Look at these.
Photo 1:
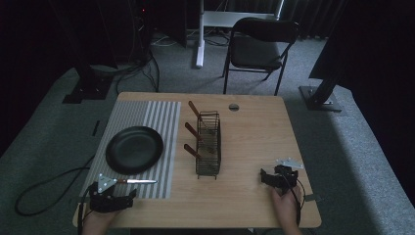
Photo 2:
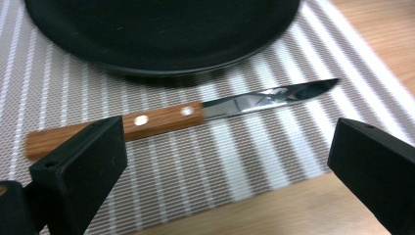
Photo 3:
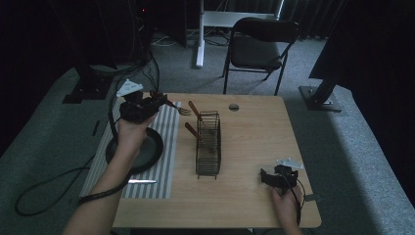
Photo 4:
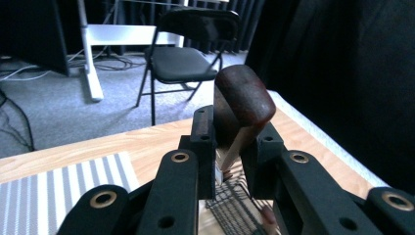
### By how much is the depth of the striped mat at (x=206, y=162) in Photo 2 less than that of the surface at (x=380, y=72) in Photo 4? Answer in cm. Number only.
95.6

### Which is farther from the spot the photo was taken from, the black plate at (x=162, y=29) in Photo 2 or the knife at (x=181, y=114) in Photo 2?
black plate

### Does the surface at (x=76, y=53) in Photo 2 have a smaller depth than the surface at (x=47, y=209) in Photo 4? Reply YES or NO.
YES

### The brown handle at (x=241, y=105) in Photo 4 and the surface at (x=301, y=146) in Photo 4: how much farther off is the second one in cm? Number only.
50.9

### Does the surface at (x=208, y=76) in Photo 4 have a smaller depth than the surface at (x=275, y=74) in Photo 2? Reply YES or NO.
NO

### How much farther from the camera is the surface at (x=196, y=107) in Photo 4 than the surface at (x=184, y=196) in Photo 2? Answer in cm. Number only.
147.1

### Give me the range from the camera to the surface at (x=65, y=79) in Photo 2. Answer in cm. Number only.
14.9

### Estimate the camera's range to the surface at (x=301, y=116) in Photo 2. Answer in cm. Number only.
14.2

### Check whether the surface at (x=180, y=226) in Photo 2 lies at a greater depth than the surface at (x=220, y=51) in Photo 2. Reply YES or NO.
NO

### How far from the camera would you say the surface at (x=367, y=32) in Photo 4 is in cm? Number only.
111.1

